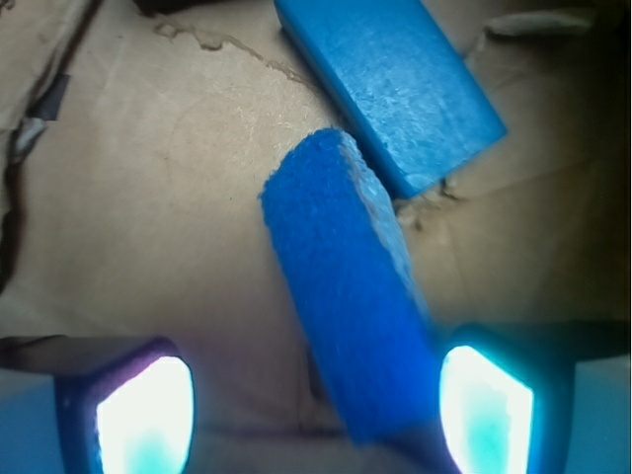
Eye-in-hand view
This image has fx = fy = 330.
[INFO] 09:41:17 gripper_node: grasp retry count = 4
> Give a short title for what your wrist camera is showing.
Two blue pieces on worn cardboard
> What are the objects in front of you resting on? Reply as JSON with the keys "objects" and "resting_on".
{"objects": "two blue blocks", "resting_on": "brown cardboard"}
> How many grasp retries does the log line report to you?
The log reports 4 grasp retries.
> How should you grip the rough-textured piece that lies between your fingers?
Gently, across its narrow width
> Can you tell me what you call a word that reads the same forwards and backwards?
A palindrome
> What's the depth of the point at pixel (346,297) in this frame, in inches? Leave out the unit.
3.2
